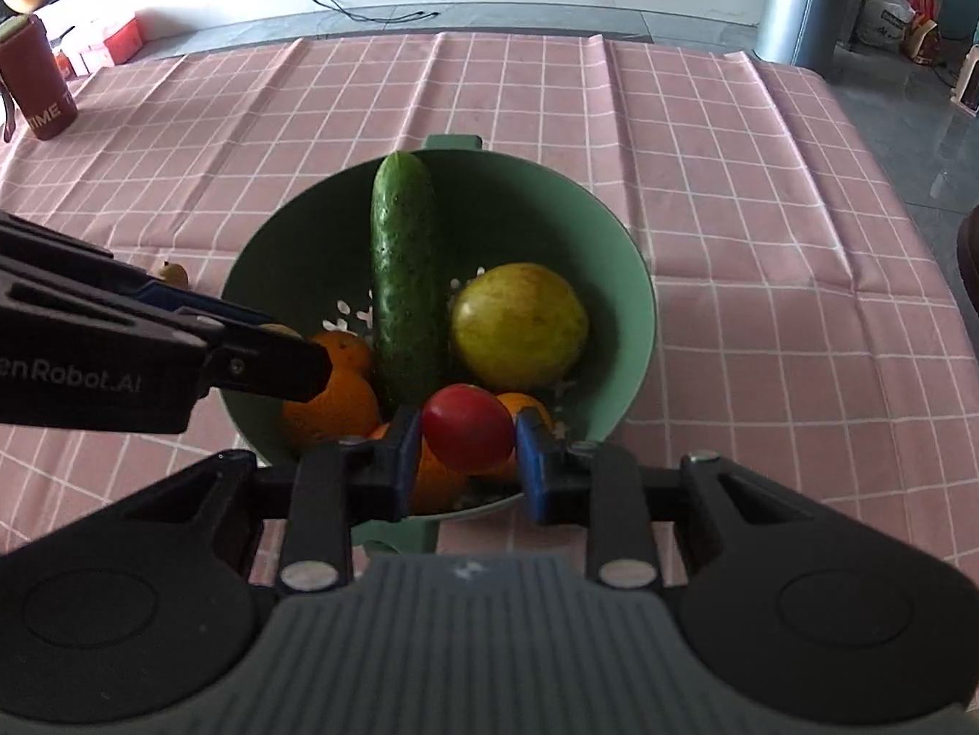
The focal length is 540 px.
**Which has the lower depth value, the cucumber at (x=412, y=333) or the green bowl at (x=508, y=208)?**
Looks like the cucumber.

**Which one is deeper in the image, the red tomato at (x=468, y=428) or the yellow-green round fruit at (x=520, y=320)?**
It's the yellow-green round fruit.

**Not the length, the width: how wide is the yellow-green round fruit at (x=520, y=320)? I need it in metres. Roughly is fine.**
0.06 metres

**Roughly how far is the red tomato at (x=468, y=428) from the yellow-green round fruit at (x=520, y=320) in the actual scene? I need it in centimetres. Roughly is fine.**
Close to 11 centimetres.

